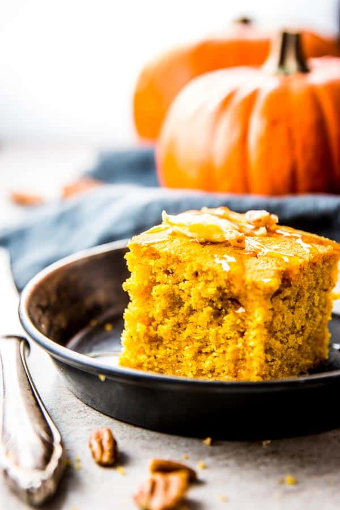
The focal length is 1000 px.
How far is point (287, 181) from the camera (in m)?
0.54
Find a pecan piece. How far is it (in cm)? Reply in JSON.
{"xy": [171, 467], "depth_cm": 35.9}
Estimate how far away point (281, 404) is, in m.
0.36
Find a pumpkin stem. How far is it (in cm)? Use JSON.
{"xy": [286, 55], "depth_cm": 55.7}
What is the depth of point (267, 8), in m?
0.79
